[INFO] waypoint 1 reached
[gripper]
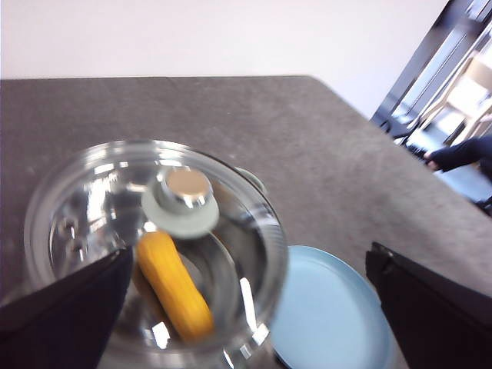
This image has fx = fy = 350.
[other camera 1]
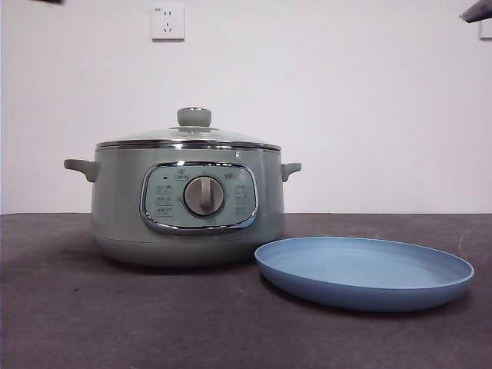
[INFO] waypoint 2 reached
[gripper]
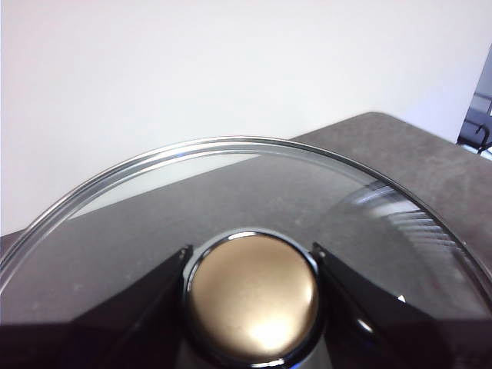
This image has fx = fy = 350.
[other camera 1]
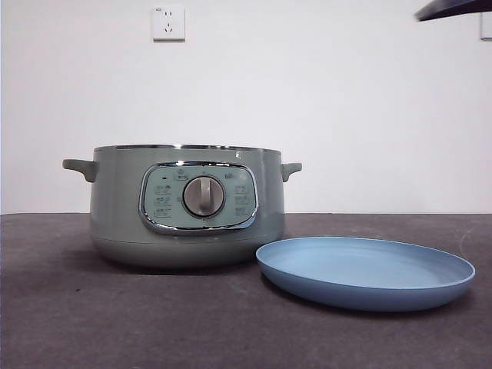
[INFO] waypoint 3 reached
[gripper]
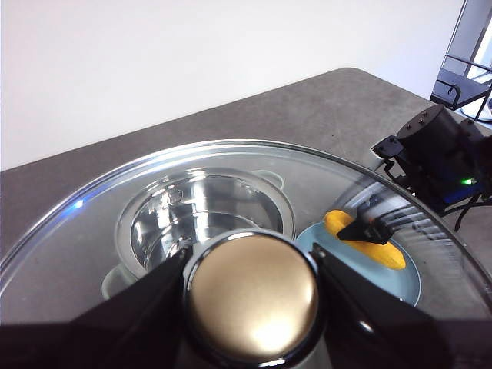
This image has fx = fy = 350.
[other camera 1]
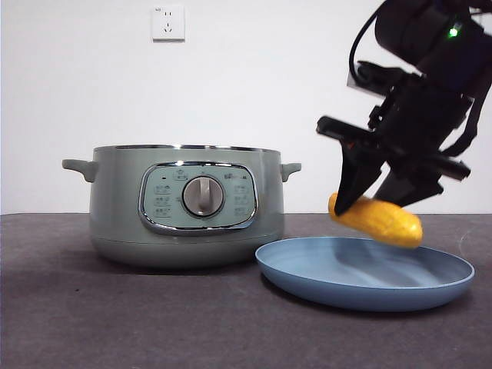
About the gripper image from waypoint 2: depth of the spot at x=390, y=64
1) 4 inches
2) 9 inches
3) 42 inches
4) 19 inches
3

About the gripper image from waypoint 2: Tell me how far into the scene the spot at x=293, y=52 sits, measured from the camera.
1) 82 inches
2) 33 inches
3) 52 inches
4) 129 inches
2

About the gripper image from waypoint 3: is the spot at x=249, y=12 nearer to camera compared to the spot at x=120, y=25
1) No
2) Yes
1

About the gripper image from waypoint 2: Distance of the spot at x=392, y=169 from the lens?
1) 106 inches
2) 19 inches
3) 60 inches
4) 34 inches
4

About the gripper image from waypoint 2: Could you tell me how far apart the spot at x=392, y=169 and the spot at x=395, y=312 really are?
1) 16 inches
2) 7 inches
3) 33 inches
3

